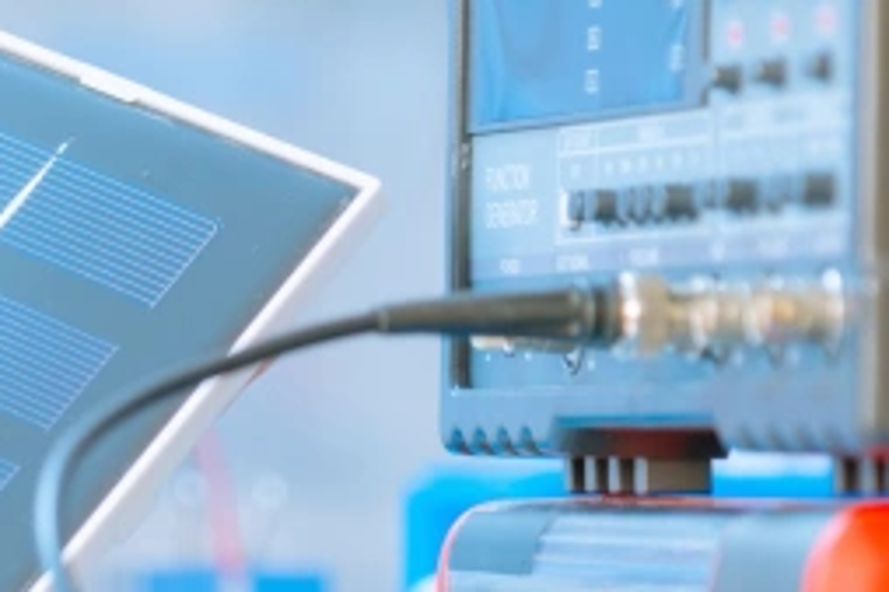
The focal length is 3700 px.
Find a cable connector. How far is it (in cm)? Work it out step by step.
Location: (516, 317)
Endpoints: (372, 317), (621, 317)
Apparent span = 621 - 372 = 249 px
True span ≈ 4.2 cm
Distance = focal length * true span / apparent span = 3700 * 4.2 / 249 = 62.4 cm
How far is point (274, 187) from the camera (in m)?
0.689
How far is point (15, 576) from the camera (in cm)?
66.0
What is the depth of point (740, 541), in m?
0.615
